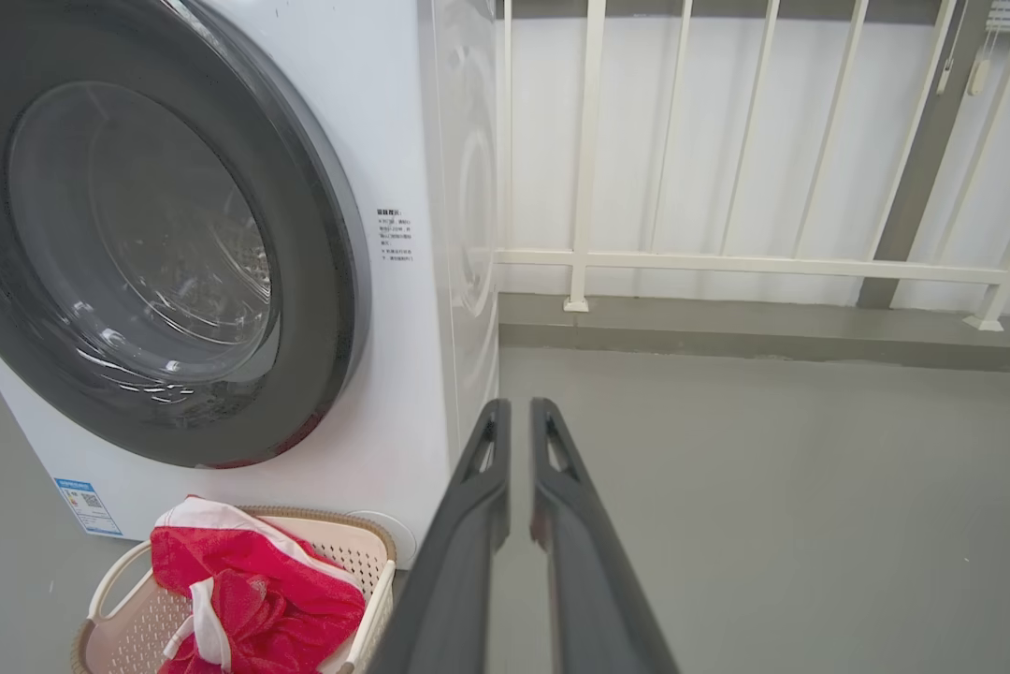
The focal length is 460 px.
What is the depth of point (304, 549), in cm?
59.8
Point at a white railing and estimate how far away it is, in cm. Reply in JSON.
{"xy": [1002, 277], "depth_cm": 119.9}
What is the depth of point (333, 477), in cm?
58.3
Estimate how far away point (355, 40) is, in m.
0.36
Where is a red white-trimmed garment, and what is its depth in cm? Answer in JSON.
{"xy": [278, 600], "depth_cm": 54.1}
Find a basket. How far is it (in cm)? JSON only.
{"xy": [124, 635], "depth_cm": 49.4}
